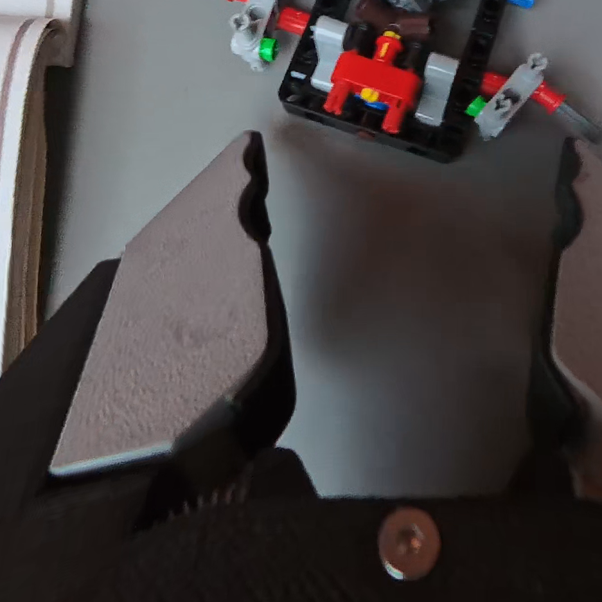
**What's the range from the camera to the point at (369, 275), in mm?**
154 mm

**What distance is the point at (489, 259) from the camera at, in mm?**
148 mm

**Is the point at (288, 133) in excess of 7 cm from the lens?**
yes

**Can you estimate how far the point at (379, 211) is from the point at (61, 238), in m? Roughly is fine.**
0.09 m

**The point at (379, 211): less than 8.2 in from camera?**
yes

